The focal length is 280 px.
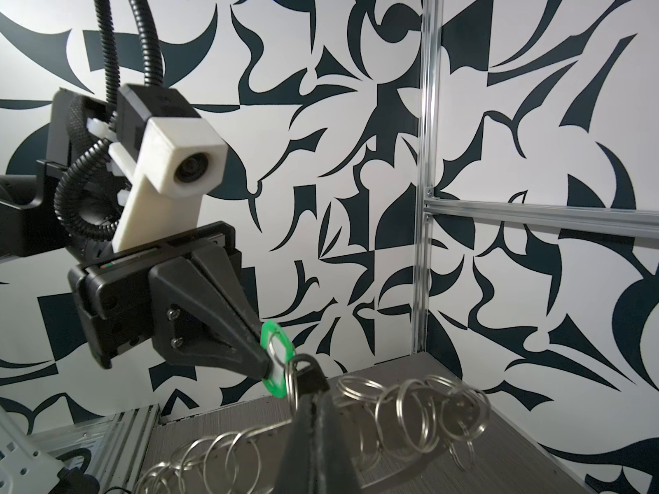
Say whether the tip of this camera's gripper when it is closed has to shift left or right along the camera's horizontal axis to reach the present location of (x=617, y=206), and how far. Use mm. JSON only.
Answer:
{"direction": "right", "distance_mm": 424}

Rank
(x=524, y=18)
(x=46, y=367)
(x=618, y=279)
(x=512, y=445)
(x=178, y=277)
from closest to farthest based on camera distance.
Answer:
(x=512, y=445) → (x=178, y=277) → (x=618, y=279) → (x=524, y=18) → (x=46, y=367)

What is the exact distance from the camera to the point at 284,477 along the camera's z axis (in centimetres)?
6.0

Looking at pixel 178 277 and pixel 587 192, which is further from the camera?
pixel 587 192

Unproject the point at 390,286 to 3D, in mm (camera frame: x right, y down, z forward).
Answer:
(175, 110, 818)

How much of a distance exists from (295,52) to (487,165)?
47.7cm

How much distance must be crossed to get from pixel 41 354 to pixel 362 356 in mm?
758

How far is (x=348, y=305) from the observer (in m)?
0.78

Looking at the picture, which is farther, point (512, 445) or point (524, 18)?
point (524, 18)

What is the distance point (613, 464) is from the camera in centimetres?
45.9

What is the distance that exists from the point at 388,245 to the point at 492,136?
1.104ft

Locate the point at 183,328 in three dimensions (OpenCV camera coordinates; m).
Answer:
(-0.090, 0.047, 0.164)

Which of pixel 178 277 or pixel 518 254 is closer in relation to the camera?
pixel 178 277

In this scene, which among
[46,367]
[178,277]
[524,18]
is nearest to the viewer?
[178,277]

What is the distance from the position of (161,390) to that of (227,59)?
0.72 metres

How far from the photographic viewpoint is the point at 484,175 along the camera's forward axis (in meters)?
0.62

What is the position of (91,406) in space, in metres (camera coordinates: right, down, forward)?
(-0.539, 0.338, 0.593)

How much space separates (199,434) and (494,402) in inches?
25.81

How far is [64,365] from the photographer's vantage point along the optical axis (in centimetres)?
56.1

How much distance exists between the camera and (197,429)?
572 millimetres

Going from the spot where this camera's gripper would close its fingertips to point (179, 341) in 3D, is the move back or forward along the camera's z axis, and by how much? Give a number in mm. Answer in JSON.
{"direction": "forward", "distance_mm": 71}

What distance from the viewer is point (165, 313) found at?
0.508 ft

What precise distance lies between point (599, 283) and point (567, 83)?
0.30m

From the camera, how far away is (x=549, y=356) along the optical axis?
0.54 metres

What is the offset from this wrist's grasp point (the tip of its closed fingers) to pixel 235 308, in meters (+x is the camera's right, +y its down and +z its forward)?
(-0.049, -0.018, 0.063)

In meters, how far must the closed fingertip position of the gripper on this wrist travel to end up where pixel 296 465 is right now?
0.03

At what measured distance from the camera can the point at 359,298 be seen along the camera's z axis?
78.8cm
